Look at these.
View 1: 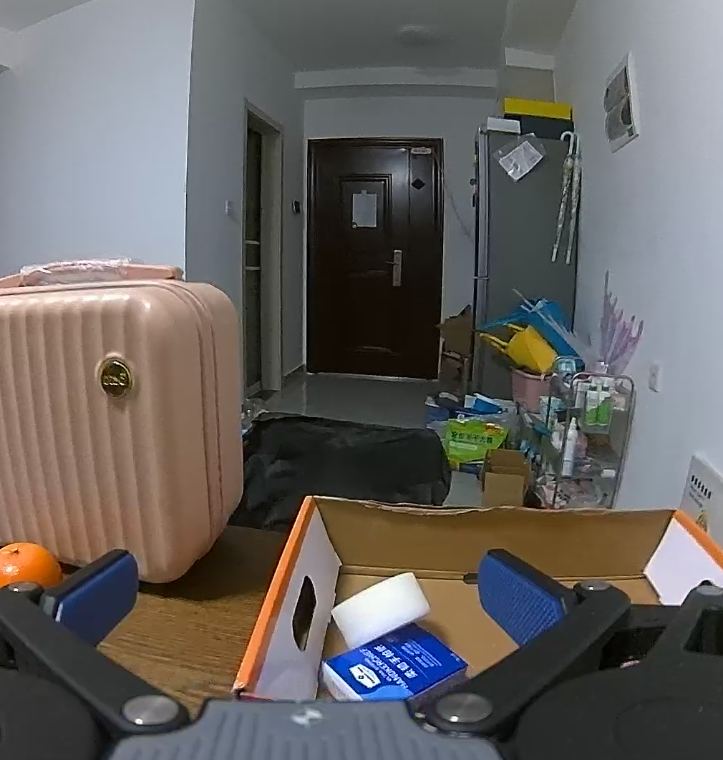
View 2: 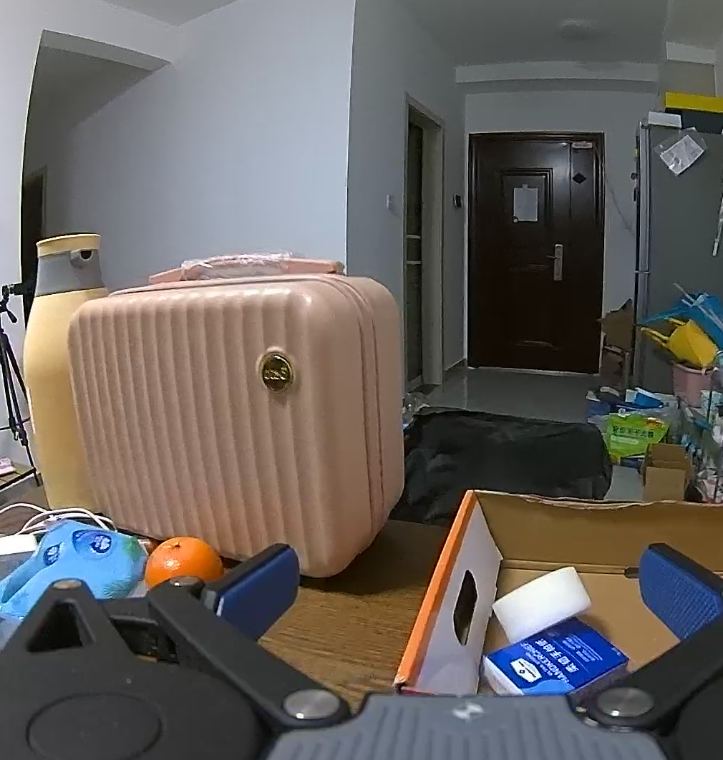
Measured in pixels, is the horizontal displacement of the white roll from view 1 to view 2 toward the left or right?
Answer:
right
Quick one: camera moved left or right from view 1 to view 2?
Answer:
left
